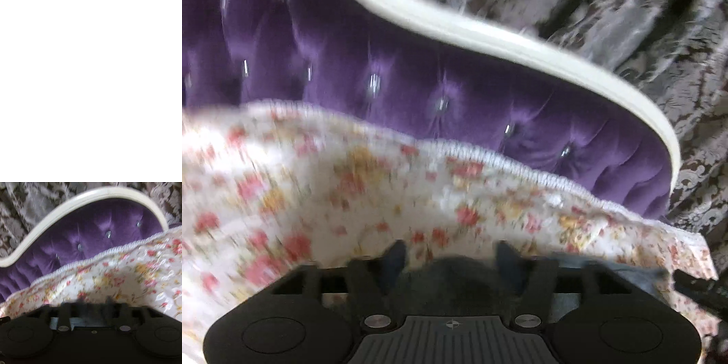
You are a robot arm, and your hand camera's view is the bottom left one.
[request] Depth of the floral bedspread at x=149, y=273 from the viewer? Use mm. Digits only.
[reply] 173
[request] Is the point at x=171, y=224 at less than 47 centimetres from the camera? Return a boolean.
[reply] true
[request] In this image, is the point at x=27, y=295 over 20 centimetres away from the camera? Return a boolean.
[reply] true
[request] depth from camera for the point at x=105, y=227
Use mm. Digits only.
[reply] 277
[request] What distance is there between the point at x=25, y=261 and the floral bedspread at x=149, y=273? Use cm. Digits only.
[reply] 42.8
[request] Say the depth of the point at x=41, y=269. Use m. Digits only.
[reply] 0.364
